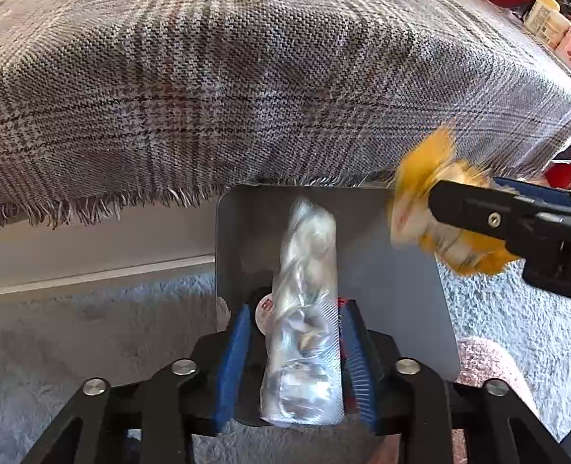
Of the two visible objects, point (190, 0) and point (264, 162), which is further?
point (264, 162)

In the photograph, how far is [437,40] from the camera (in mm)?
155

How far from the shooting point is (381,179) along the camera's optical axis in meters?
0.298

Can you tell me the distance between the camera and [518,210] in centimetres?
7.9

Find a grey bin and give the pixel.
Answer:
(396,290)

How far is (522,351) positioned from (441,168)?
23.50 inches

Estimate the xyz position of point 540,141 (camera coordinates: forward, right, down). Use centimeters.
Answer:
(28.3, 33.3, -12.0)

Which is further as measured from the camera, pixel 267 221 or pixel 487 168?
pixel 487 168

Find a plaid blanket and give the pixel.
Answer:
[247, 61]

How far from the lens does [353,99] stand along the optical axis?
0.190 metres

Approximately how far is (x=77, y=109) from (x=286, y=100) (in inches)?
5.10

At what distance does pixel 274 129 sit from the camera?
0.657ft

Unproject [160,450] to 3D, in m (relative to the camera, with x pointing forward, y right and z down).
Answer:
(0.046, -0.026, 0.044)

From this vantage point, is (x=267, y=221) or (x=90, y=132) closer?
(x=90, y=132)

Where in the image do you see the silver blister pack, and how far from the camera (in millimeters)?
[305,335], 105 millimeters

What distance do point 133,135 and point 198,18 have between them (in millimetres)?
85

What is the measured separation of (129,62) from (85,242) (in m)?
0.275

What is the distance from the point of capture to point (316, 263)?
0.407 feet

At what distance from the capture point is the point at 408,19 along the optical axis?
6.25 inches

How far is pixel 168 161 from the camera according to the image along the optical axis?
0.200m
